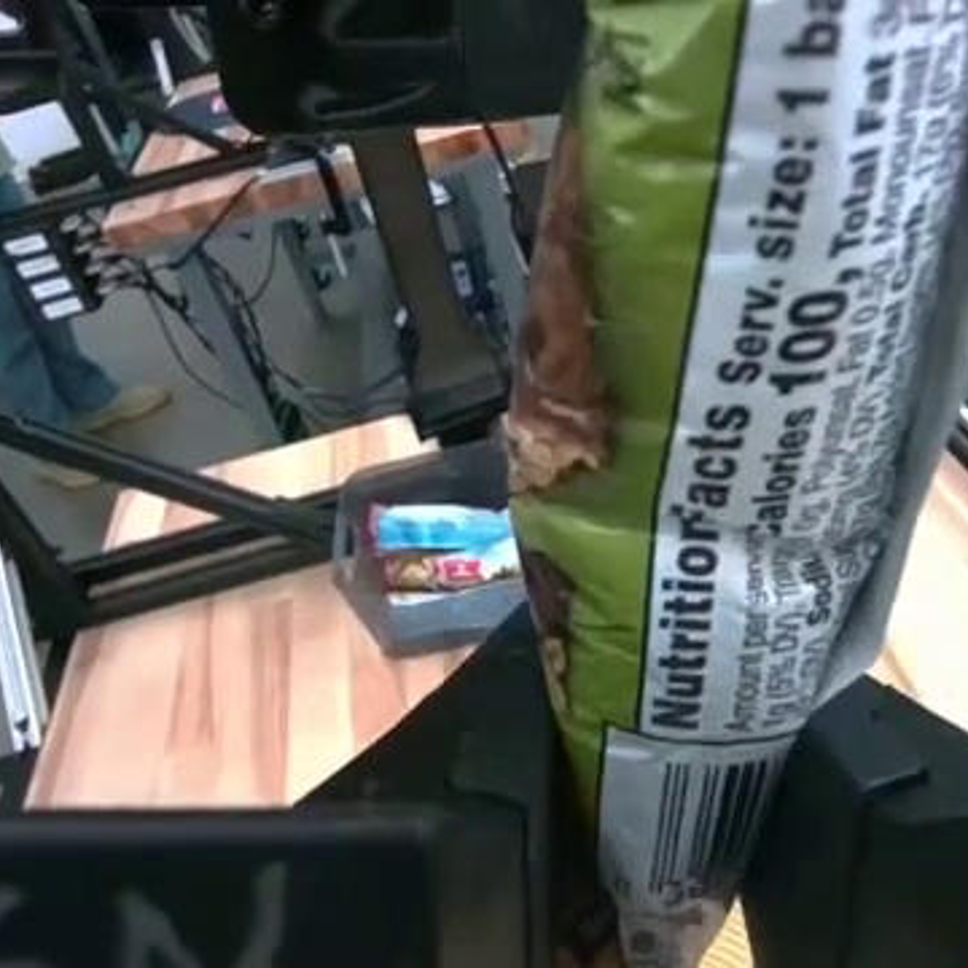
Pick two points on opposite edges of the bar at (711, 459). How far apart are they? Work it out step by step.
Physical span ≈ 3.3 cm
Edges: (504, 418), (923, 502)
Span in pixels = √((923 − 504)² + (502 − 418)²) = 427 px
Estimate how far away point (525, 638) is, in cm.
8.6
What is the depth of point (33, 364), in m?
2.260
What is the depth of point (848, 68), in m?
0.049
